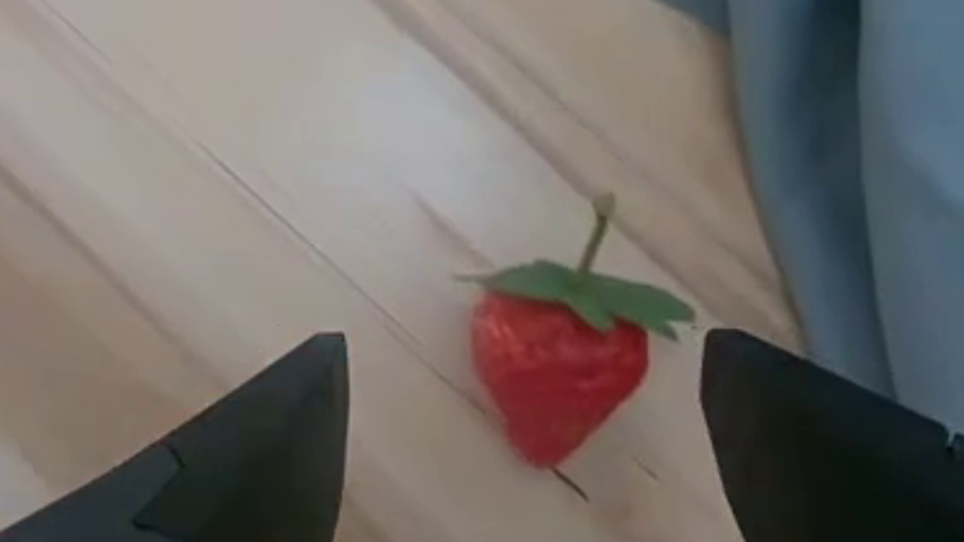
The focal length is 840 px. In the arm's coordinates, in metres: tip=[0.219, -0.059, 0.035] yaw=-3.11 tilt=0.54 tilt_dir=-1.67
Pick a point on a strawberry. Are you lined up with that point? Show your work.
Strawberry: at (559, 360)
Spot straight below the gripper: (494, 362)
Error right in the picture ≈ 0.010 m
Error up in the picture ≈ 0.001 m
Picture right, in the arm's axes = (cos(yaw), sin(yaw)) = (cos(-3.11), sin(-3.11)) = (-1.000, -0.032)
Picture up, in the arm's axes = (-sin(yaw), cos(yaw)) = (0.032, -1.000)
Move = error right × picture right + error up × picture up = 0.010 × (-1.000, -0.032) + 0.001 × (0.032, -1.000) = (-0.010, -0.001) m
Target = tip + move = (0.219, -0.059) + (-0.010, -0.001) = (0.209, -0.060) m
Distance to move = √((-0.010)² + (-0.001)²) = 0.010 m
Lined up (within 0.02 m)? 0.010 < 0.02, so yes
